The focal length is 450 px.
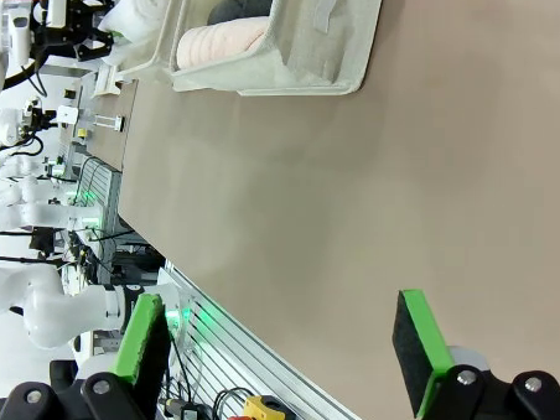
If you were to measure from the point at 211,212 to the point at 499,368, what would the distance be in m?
0.506

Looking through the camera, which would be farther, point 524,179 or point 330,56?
point 330,56

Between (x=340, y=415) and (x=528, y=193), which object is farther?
(x=340, y=415)

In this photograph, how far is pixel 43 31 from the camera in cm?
58.8

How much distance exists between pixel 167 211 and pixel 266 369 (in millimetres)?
359

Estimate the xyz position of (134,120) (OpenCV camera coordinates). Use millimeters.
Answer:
(-398, -241, 1168)

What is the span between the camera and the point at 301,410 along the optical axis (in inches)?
27.79

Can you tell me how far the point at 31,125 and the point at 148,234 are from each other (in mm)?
1372

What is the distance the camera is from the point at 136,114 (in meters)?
1.146

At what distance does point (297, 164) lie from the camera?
0.527 meters

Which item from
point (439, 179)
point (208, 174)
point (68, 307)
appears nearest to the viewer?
point (439, 179)

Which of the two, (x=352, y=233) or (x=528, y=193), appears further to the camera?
(x=352, y=233)

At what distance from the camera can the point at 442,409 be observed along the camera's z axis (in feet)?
0.280

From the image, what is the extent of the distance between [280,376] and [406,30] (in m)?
0.602

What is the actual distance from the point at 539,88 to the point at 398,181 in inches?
6.09

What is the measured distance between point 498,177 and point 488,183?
0.033 feet

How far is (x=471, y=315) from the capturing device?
0.321 metres

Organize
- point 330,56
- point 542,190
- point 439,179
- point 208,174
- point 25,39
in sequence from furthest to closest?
point 208,174 → point 25,39 → point 330,56 → point 439,179 → point 542,190

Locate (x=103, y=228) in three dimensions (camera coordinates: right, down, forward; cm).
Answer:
(-87.8, 9.6, 212.4)

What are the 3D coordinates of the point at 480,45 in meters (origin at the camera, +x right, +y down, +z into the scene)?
(0.168, -0.137, 0.333)

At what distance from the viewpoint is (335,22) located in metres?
0.422

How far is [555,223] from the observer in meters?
0.273

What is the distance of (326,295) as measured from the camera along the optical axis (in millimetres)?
463
